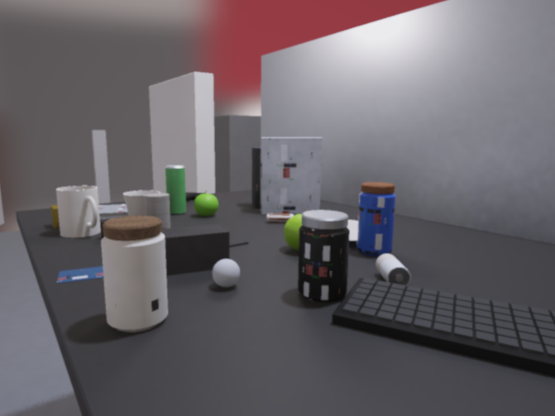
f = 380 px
1. which is nearer, the box at (290,174) or the cylinder at (159,208)
In the depth comparison of the box at (290,174) and the cylinder at (159,208), the closer one is the cylinder.
2. which is nearer, the jar at (134,272) or pixel (180,413)
In the depth comparison of the jar at (134,272) and pixel (180,413), the closer one is pixel (180,413).
3. which is nearer, pixel (397,226) or pixel (110,243)
In the depth comparison of pixel (397,226) and pixel (110,243), the closer one is pixel (110,243).
4. which is nearer, pixel (119,228) or pixel (289,233)
In the depth comparison of pixel (119,228) and pixel (289,233), the closer one is pixel (119,228).
